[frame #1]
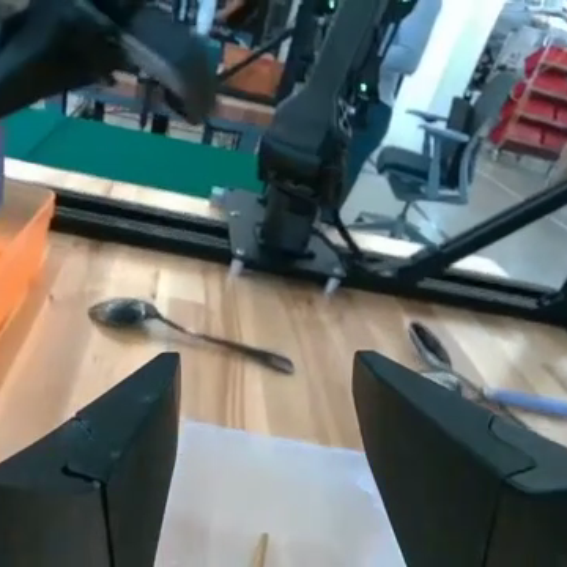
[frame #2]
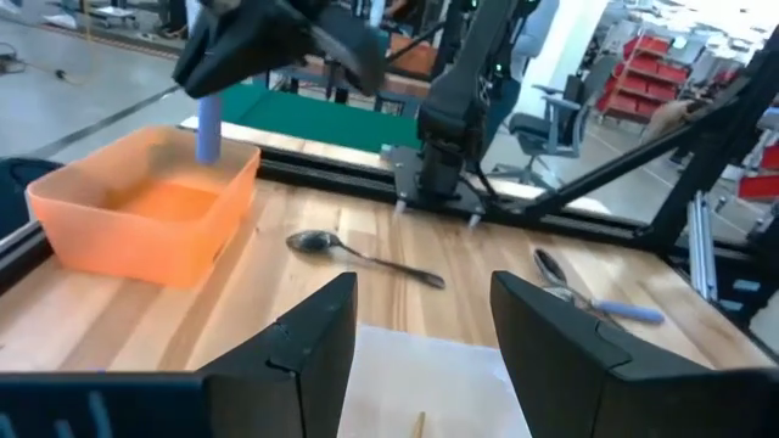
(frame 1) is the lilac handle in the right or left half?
right
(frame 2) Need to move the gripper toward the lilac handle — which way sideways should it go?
right
